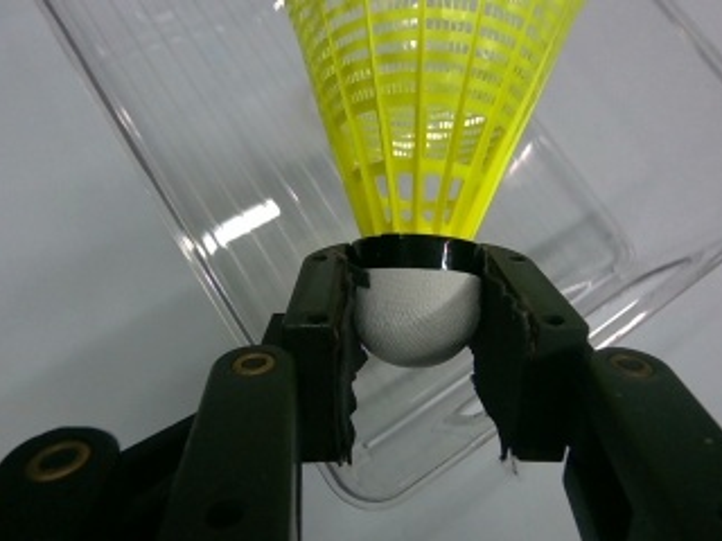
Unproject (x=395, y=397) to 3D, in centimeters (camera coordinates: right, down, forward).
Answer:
(1.3, 4.7, 18.0)

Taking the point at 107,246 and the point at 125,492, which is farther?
the point at 107,246

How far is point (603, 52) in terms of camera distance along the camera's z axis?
234 millimetres

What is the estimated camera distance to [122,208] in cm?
18.5

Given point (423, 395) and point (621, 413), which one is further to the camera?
point (423, 395)

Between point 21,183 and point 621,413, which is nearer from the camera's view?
point 621,413

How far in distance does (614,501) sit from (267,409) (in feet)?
0.151

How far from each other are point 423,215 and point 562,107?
0.165 meters

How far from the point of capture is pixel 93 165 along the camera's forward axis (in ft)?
0.614

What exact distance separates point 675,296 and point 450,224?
16.3 centimetres

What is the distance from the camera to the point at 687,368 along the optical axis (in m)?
0.199

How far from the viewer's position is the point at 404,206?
9.5 cm

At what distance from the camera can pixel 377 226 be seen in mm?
97

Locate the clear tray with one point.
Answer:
(680,145)

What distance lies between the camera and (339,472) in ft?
0.564

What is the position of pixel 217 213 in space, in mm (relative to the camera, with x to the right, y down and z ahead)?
(-55, -22, 189)

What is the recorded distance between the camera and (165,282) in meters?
0.180

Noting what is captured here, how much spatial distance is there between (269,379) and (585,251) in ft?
0.578
